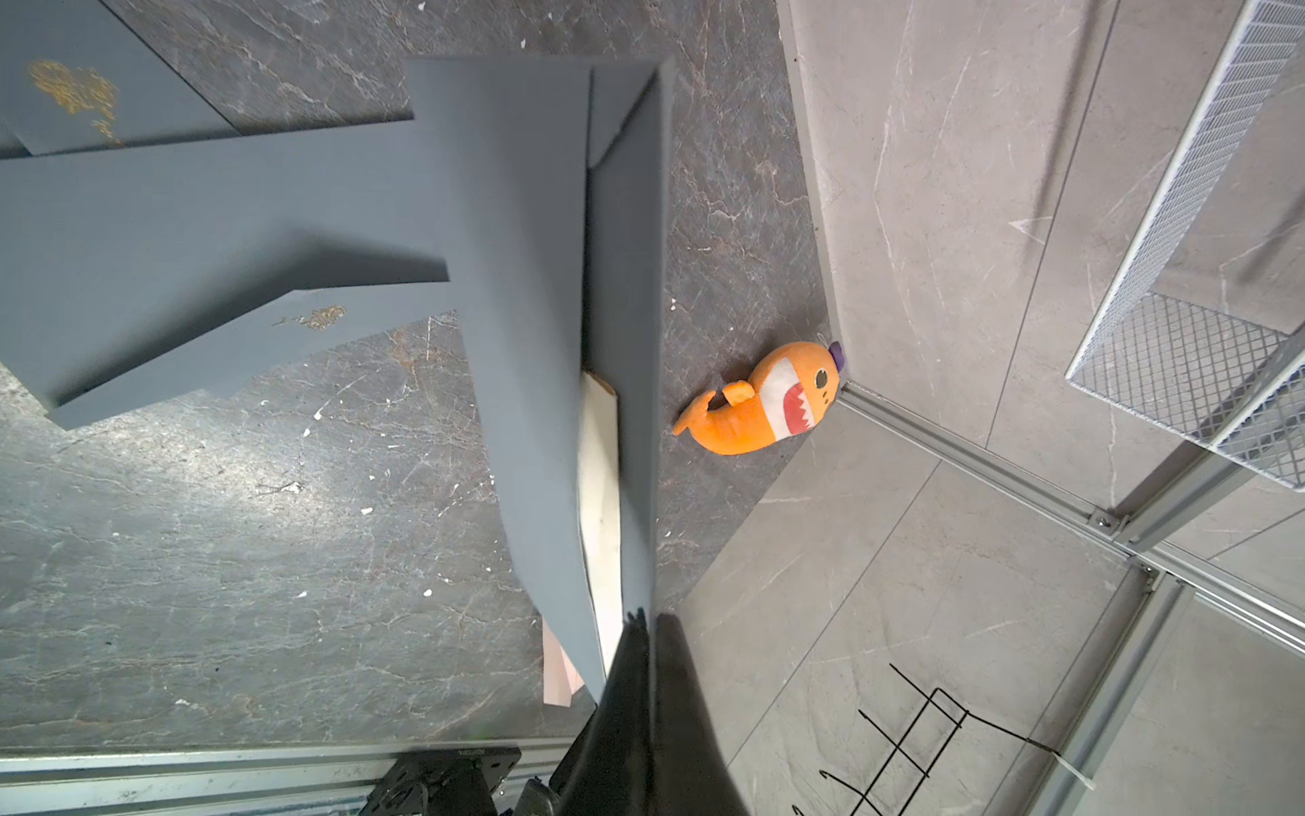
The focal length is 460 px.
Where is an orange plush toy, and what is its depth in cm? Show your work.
Location: (781, 400)
Edges: (701, 444), (843, 359)
Apparent size = √((843 - 701)² + (444 - 359)²) = 165 px
Real size ≈ 21.3 cm
Depth = focal length × real size / apparent size = 460 × 21.3 / 165 = 59.4 cm
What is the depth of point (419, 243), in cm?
28.6
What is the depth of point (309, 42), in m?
0.221
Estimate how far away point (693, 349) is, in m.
0.512
